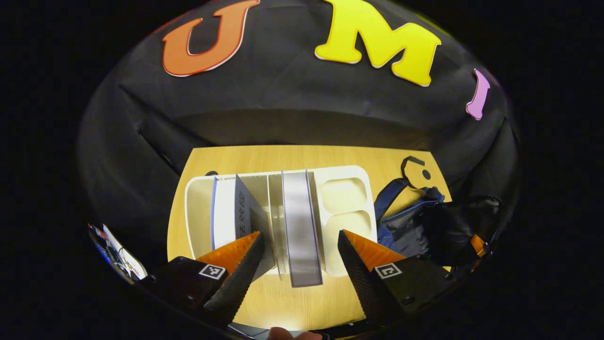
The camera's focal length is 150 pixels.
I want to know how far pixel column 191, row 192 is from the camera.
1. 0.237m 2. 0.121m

1

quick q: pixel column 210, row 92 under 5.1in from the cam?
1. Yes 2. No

2

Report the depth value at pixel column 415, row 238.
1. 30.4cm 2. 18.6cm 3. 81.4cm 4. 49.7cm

1

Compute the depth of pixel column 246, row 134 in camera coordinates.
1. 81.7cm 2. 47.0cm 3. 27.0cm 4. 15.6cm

2

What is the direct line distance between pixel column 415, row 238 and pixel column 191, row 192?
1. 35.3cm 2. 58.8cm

2

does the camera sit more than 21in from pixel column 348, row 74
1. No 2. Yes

1

